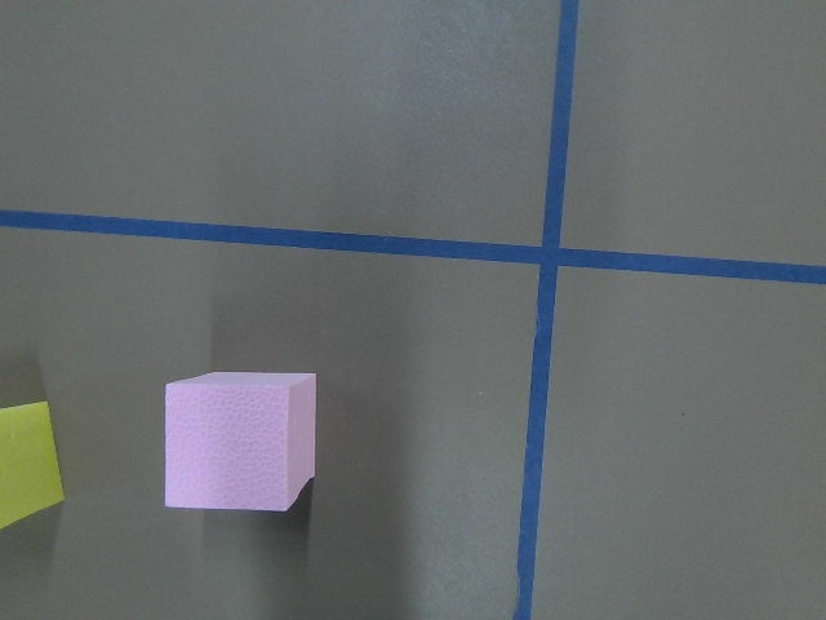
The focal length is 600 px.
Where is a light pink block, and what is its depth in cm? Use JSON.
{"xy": [239, 443], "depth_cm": 28.5}
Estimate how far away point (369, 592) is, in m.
0.349
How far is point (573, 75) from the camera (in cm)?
34.2
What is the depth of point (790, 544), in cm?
33.7
